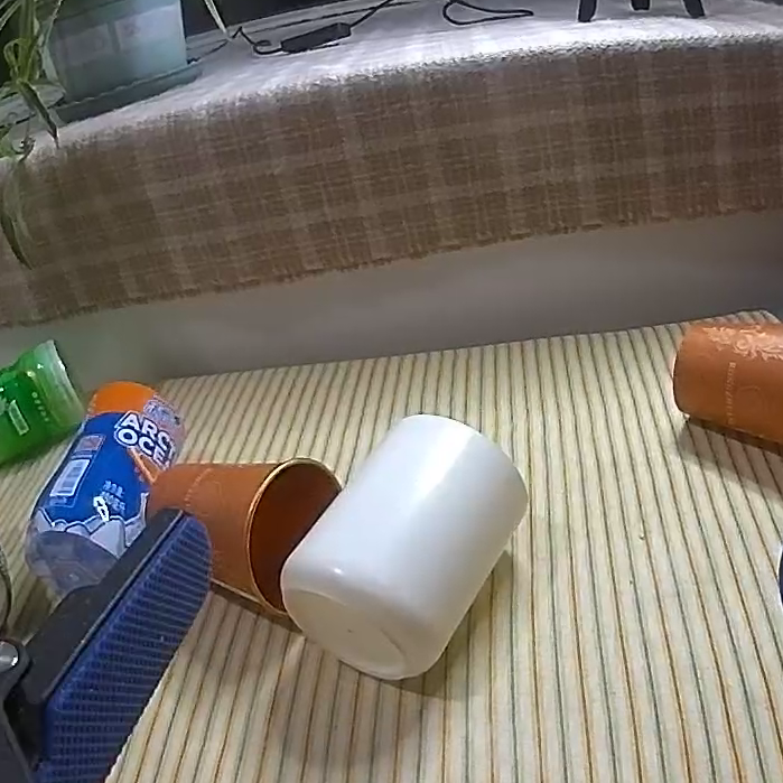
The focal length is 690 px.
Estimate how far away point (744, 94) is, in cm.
42.7
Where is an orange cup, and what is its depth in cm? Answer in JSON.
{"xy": [773, 382], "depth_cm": 32.2}
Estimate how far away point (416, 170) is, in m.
0.44
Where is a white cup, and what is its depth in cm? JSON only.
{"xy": [381, 584], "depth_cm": 23.1}
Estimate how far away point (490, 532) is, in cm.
27.7
